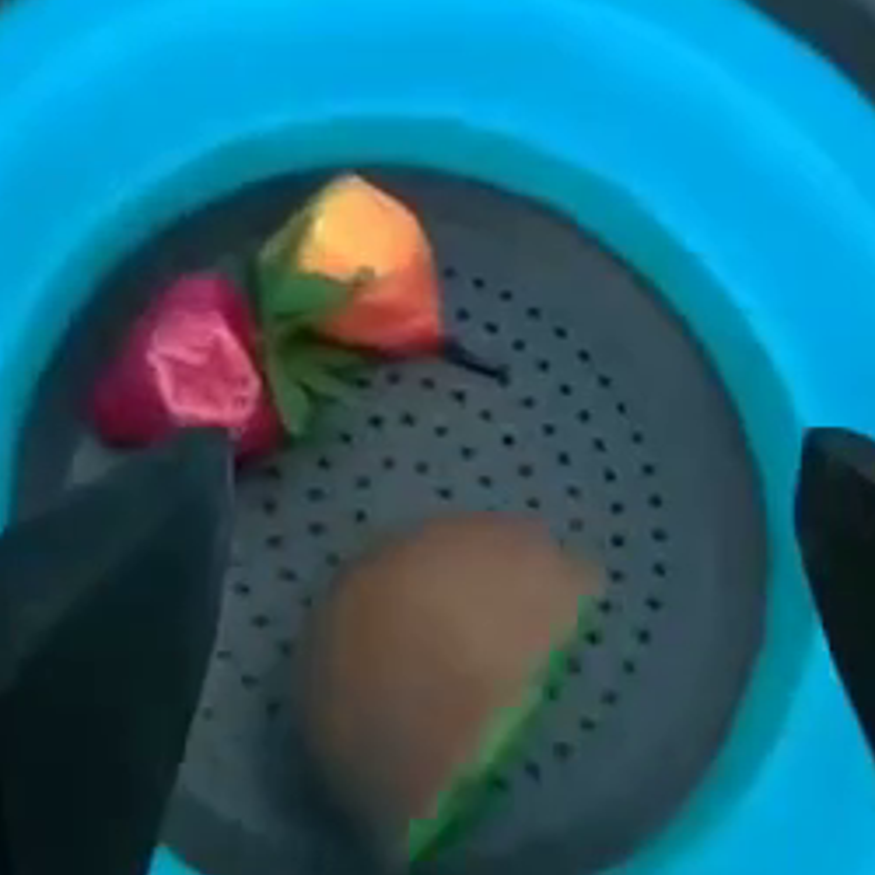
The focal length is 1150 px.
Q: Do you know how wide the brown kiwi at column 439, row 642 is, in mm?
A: It measures about 51 mm.
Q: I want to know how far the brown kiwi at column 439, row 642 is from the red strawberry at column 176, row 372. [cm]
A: Around 6.2 cm, point to point.
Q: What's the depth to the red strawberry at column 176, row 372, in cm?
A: 19.1 cm, roughly.
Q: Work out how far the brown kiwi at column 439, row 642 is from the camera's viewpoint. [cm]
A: Looks like 16.7 cm.
